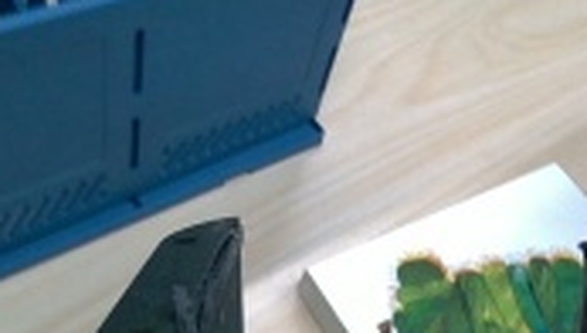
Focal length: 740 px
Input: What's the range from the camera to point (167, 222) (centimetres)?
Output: Depth: 27.1 cm.
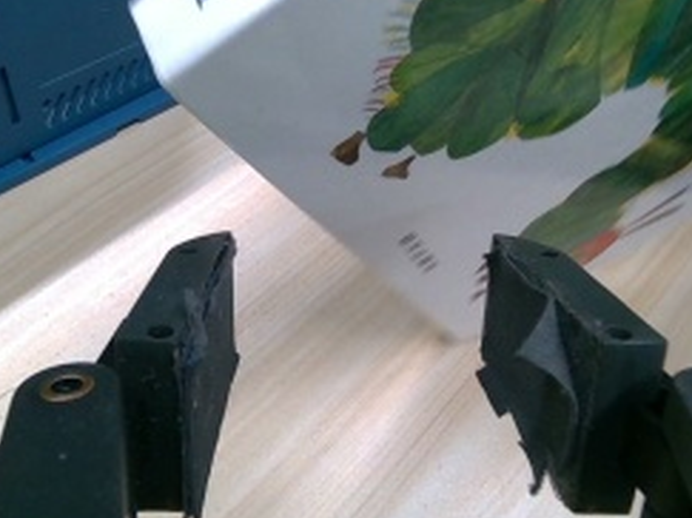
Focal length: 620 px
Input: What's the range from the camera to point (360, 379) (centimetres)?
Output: Depth: 21.1 cm.
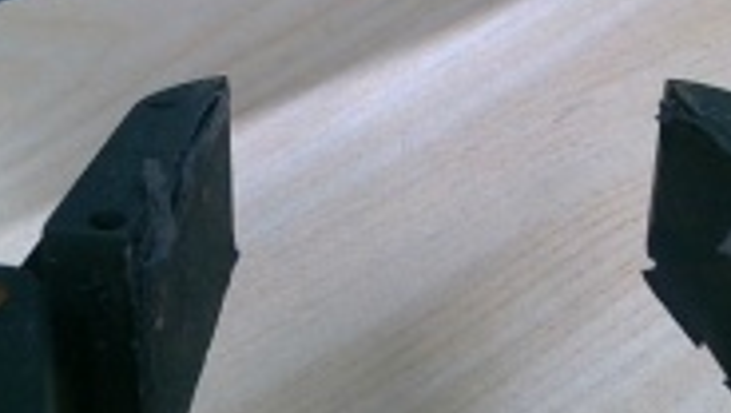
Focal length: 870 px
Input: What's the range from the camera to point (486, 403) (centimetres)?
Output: Depth: 13.8 cm.
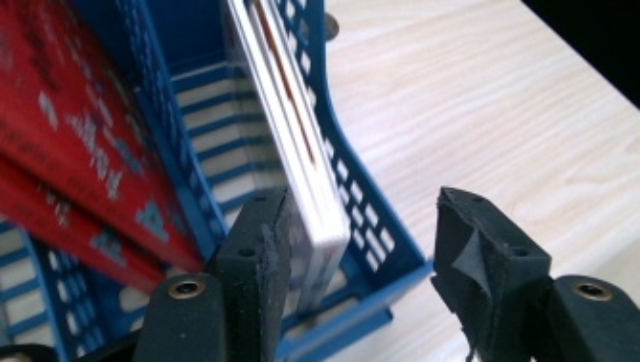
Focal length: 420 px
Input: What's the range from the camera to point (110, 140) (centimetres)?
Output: Depth: 19.5 cm.
